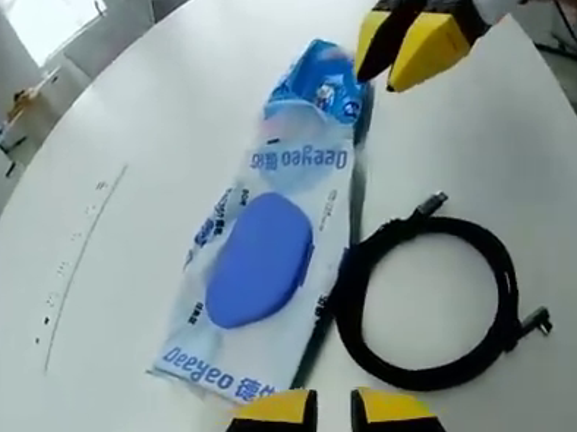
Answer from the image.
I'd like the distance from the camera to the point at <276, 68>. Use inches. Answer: approximately 16.2 inches
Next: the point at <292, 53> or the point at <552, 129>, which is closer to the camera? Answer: the point at <552, 129>
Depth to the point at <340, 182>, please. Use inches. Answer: approximately 9.2 inches
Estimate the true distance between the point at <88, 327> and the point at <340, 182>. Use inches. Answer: approximately 11.5 inches
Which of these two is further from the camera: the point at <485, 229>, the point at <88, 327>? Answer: the point at <88, 327>
